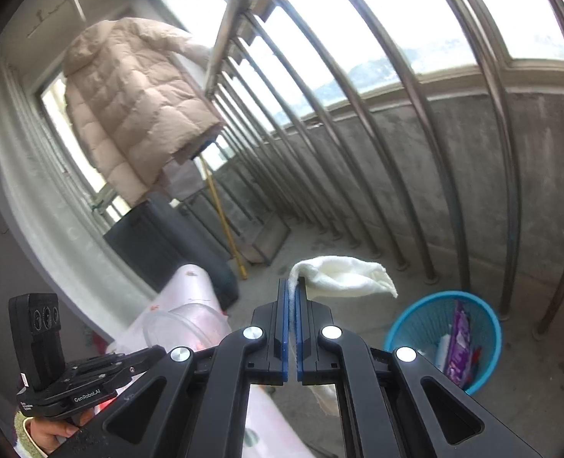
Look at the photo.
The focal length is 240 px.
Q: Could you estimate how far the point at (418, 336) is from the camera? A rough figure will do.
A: About 45 centimeters.
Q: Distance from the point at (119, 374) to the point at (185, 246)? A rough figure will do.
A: About 109 centimeters.
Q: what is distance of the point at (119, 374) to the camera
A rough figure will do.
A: About 12 centimeters.
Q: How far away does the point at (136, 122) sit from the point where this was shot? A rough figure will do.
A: About 70 centimeters.
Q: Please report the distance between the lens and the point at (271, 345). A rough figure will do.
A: About 8 centimeters.
